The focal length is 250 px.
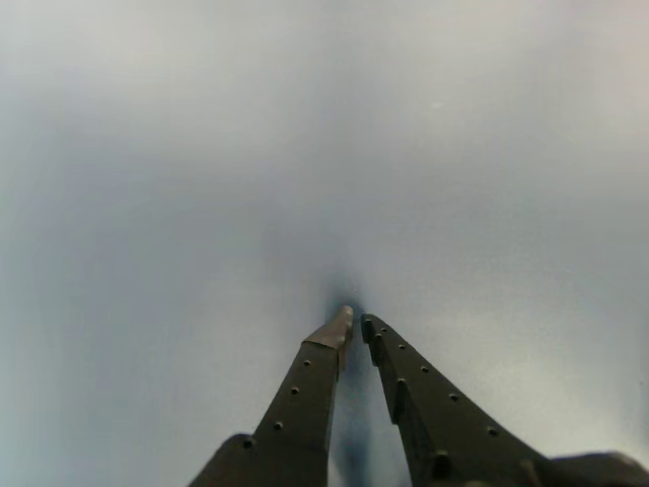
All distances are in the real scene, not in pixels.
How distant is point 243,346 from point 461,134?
5.77 inches

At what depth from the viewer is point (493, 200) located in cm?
11.6

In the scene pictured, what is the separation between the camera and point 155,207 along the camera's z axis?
129 millimetres

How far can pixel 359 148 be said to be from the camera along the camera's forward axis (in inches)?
4.83

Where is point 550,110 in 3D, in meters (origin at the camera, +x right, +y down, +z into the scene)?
(0.111, -0.063, 0.117)

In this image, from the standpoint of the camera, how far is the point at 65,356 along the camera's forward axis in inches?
5.06

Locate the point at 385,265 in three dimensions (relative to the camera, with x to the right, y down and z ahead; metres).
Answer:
(0.033, 0.011, 0.119)

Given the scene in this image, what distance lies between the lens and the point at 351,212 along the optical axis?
0.121 metres

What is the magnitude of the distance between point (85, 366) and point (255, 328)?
0.301ft

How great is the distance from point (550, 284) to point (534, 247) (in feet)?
0.059

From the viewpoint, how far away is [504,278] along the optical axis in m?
0.114

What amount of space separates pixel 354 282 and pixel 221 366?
7.6 cm

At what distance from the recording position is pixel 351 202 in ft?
0.398

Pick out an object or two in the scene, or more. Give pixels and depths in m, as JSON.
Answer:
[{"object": "bare mat", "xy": [183, 161], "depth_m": 0.129}]

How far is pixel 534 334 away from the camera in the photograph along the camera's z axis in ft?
0.366
